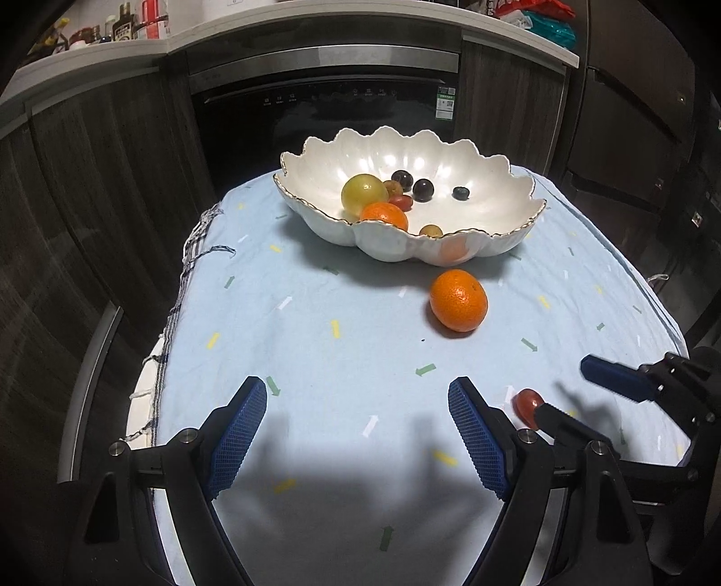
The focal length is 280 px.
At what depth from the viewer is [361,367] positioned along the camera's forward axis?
180 mm

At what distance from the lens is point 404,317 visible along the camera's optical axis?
0.676 ft

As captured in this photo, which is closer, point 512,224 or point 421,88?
point 512,224

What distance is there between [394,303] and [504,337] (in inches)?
3.63

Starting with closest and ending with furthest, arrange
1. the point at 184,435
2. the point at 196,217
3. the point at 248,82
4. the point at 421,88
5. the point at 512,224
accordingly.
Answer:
the point at 184,435 < the point at 512,224 < the point at 248,82 < the point at 421,88 < the point at 196,217

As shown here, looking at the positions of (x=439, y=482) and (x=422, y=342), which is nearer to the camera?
(x=439, y=482)

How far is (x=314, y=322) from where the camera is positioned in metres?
0.203

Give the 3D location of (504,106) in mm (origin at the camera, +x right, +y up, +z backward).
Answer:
(352, 482, -457)

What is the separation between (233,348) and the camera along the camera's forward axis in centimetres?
18.6

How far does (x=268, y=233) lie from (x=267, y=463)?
226 mm

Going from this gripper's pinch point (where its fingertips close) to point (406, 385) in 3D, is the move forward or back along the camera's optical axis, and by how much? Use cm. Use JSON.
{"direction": "forward", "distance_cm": 4.0}

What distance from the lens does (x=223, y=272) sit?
0.786 ft

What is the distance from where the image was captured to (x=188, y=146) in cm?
46.5

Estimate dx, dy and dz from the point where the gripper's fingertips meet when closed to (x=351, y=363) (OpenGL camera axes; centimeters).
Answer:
(-0.3, -0.2, -5.1)

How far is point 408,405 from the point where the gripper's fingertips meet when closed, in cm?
5.2

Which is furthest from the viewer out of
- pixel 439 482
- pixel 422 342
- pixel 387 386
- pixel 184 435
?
pixel 422 342

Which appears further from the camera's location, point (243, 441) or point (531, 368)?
point (531, 368)

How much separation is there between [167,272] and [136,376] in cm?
21.9

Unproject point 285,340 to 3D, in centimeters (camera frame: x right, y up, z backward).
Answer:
(-5.1, -2.3, -19.3)

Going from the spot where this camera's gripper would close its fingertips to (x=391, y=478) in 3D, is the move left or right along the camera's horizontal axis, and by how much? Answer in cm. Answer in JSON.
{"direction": "right", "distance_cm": 1.9}

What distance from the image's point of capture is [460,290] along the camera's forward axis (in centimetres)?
17.7

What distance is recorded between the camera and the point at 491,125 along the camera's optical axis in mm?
501

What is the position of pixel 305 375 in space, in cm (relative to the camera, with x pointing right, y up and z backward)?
(-3.4, -4.4, -17.5)

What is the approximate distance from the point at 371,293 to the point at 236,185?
0.552m

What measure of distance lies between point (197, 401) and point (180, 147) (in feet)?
1.940

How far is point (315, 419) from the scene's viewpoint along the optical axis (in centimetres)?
15.6

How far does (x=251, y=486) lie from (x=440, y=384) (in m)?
0.134
